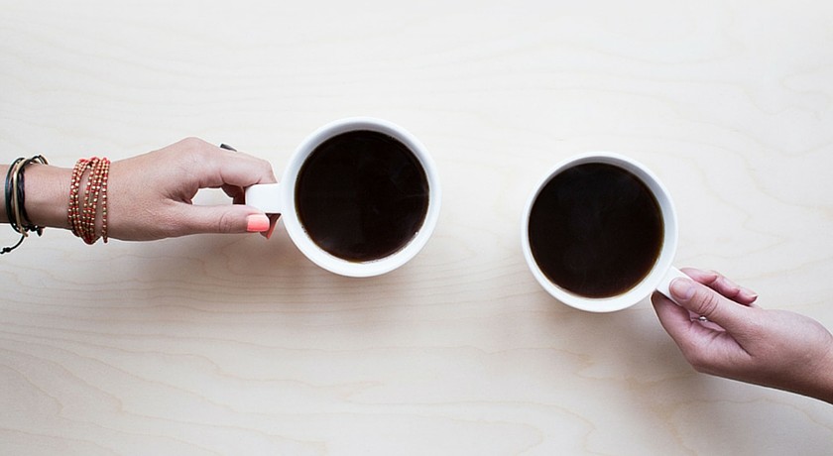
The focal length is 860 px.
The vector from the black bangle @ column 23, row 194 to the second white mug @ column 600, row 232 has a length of 35 cm.
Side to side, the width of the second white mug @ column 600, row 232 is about 10 cm.
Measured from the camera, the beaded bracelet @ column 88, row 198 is 51 cm away.
